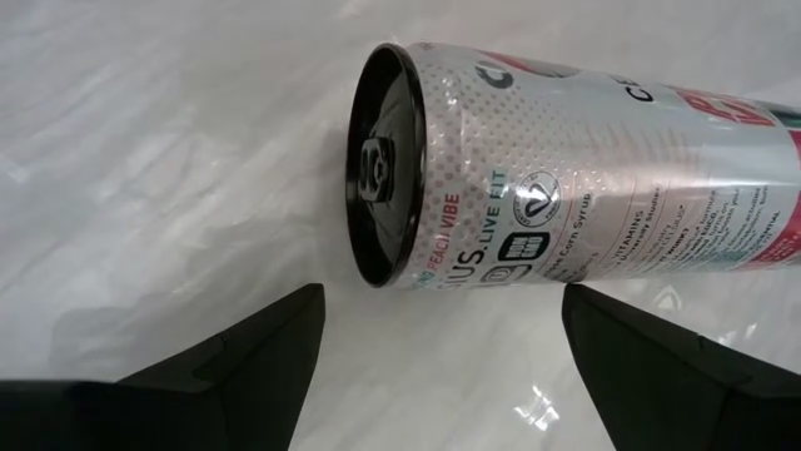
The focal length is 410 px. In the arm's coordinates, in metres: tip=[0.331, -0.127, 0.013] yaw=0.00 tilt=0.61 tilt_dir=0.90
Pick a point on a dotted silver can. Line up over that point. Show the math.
Dotted silver can: pixel (565, 188)
Going straight down, the gripper lands at: (410, 296)
Offset right in the image ≈ 0.011 m
Offset up in the image ≈ 0.025 m
Image right, in the arm's axes = (cos(yaw), sin(yaw)) = (cos(0.00), sin(0.00)) = (1.000, 0.000)
Image up, in the arm's axes = (-sin(yaw), cos(yaw)) = (0.000, 1.000)
Move = offset right × image right + offset up × image up = 0.011 × (1.000, 0.000) + 0.025 × (0.000, 1.000) = (0.011, 0.025) m
Target = tip + move = (0.331, -0.127) + (0.011, 0.025) = (0.342, -0.102) m
Distance to move = √(0.011² + 0.025²) = 0.027 m
Lined up before moving (within 0.02 m)? 0.027 ≥ 0.02, so no
